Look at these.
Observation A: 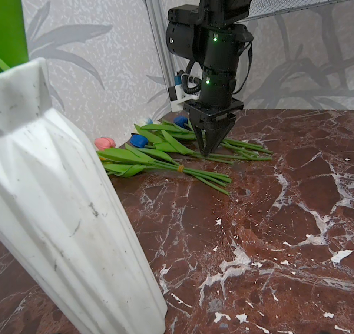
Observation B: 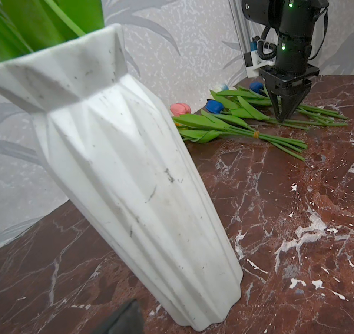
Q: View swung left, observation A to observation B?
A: yes
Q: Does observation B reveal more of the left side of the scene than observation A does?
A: yes
